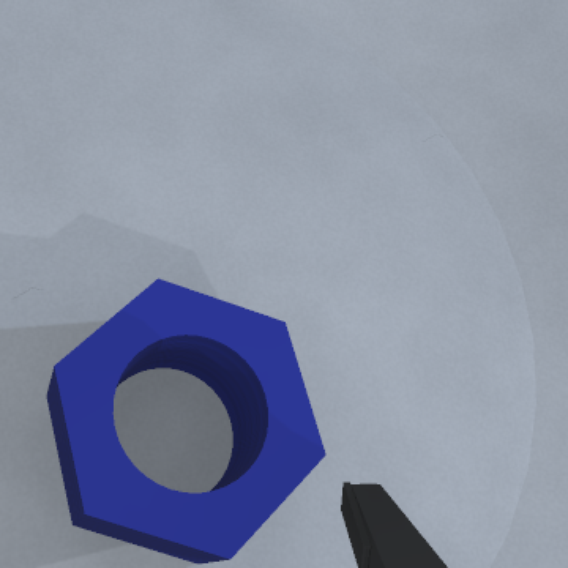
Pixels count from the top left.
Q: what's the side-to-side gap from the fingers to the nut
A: 2.1cm to the right
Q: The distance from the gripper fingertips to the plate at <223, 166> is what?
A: about 7.3cm
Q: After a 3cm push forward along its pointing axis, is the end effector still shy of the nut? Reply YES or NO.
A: NO
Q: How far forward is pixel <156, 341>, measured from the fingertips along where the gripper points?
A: about 1.1cm
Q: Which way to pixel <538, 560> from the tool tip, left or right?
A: right
